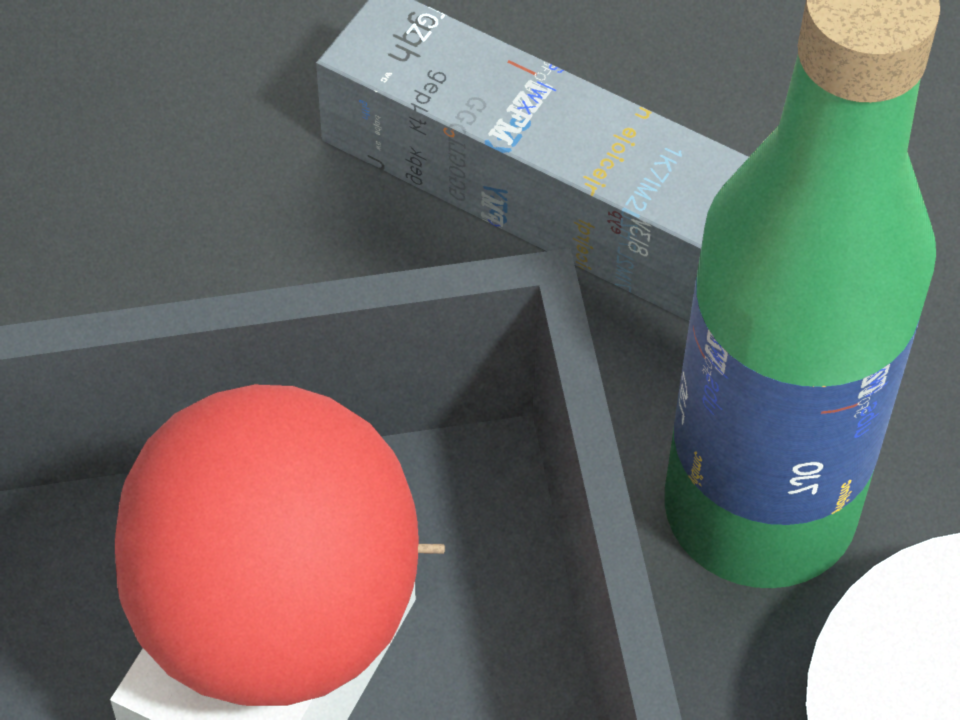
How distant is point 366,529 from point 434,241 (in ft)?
0.691

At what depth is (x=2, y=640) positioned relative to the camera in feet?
2.296

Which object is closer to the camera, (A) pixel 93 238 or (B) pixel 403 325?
(B) pixel 403 325

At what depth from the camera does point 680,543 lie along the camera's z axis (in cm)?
72.2

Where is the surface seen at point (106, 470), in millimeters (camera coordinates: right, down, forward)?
(-114, 34, 727)

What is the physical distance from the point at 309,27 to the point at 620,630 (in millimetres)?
295

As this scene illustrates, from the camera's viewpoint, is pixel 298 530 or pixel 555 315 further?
pixel 555 315

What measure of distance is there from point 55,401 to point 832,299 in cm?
23.5

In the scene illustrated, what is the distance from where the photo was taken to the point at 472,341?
702 millimetres

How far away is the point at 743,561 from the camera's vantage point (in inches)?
27.67

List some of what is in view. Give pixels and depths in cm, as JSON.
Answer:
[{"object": "box", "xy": [524, 146], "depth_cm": 75.0}]

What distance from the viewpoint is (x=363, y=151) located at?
79.4cm

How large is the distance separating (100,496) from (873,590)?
0.769 ft

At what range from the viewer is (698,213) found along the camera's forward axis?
737 millimetres

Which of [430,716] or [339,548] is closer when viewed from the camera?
[339,548]

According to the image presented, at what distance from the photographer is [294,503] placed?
22.86 inches

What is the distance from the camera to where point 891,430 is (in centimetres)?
74.5

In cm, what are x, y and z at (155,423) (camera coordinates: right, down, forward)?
(-9.7, 1.9, 70.9)
